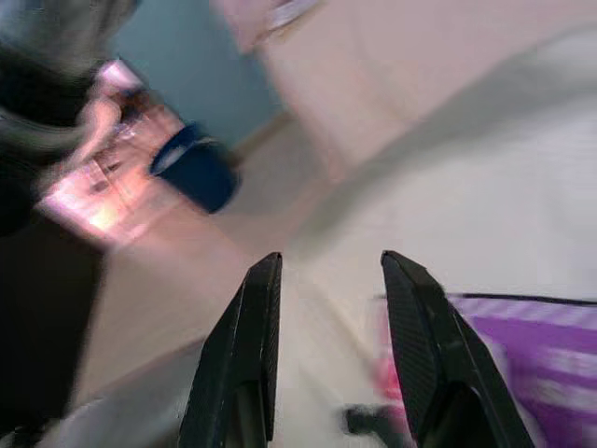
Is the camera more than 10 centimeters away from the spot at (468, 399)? No.
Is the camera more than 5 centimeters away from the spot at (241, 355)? Yes.
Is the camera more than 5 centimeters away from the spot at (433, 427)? Yes.
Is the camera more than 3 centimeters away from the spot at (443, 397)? Yes.
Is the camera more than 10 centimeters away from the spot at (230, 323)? No.
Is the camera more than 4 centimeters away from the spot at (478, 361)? Yes.
